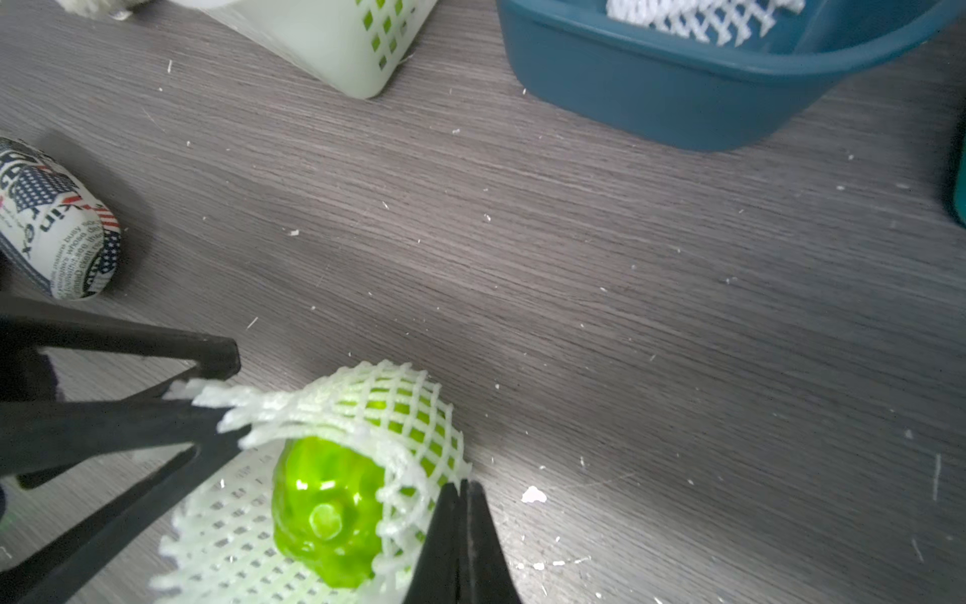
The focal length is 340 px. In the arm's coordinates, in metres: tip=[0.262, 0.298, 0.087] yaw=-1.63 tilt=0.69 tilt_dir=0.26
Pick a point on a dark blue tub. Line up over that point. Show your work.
Dark blue tub: pixel (706, 97)
Going straight down, the gripper lands at: (506, 445)
Gap right in the image: about 0.079 m
Gap up in the image: about 0.121 m
Image right, in the arm's axes = (cos(yaw), sin(yaw)) = (cos(-1.63), sin(-1.63)) = (-0.059, -0.998)
Image up, in the arm's axes = (-sin(yaw), cos(yaw)) = (0.998, -0.059)
Move = gap right * image right + gap up * image up = 0.079 * (-0.059, -0.998) + 0.121 * (0.998, -0.059) = (0.116, -0.086) m
New position = tip + move = (0.262, 0.298) + (0.116, -0.086) = (0.378, 0.212) m
Length of the move = sqrt(0.116^2 + (-0.086)^2) = 0.144 m
Already lined up (within 0.02 m)? 0.144 >= 0.02, so no
